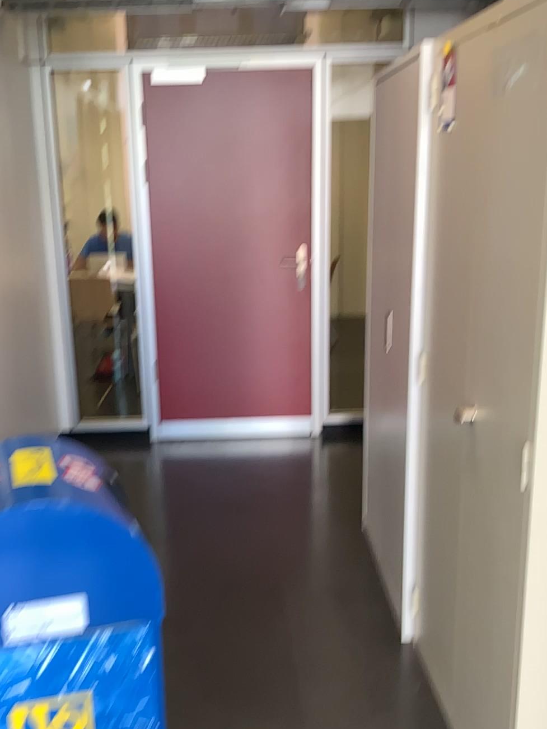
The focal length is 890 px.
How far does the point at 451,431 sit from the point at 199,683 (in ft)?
3.79

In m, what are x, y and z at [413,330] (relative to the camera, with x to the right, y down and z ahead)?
(0.42, -0.10, 2.72)

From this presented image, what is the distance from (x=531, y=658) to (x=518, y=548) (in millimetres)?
241

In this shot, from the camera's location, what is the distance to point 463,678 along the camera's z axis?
2.21m

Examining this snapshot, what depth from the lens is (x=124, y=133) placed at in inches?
154

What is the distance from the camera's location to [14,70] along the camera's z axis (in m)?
4.20

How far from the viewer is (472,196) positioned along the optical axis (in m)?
2.18

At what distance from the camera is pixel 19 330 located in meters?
4.10

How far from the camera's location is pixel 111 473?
4.76 metres

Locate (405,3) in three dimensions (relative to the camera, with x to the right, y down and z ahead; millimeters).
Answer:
(555, -1525, 3919)

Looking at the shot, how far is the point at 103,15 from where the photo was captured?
166 inches

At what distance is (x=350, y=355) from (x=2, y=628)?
325 cm

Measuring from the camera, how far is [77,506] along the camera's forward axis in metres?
1.39

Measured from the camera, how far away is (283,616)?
10.7ft

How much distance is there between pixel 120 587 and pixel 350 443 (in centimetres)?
271

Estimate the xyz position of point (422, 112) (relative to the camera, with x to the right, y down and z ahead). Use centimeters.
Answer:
(42, -71, 259)

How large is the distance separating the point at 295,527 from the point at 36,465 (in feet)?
8.92
